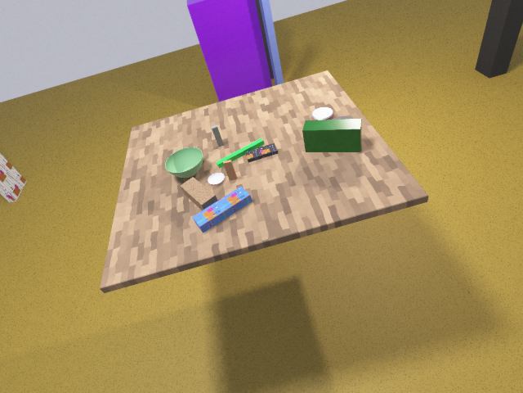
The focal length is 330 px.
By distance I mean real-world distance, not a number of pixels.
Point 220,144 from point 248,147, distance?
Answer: 6 in
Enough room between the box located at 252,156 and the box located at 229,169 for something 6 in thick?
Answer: no
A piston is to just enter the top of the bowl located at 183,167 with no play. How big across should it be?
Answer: 6 in
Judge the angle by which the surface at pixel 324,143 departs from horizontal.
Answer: 90 deg
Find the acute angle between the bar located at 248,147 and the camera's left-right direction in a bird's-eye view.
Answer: 30 deg
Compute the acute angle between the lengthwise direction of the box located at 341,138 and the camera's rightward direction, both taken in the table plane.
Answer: 15 deg
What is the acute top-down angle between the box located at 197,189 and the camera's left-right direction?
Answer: 50 deg
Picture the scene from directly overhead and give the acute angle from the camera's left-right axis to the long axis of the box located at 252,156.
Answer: 13 deg
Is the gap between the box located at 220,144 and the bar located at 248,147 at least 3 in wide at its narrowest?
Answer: yes
